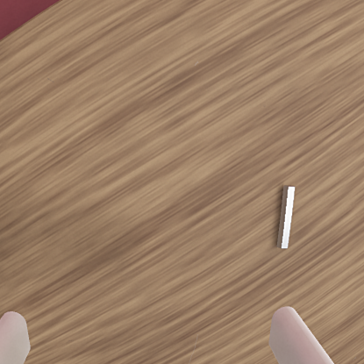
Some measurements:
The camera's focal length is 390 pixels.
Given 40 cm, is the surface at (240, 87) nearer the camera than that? yes
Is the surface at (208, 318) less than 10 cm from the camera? no
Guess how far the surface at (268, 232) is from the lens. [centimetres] I'd estimate 24.3 cm.
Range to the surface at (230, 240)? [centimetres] 24.0 cm from the camera.
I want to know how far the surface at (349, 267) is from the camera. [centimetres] 25.5 cm from the camera.
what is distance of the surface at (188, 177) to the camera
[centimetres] About 23.1 cm.
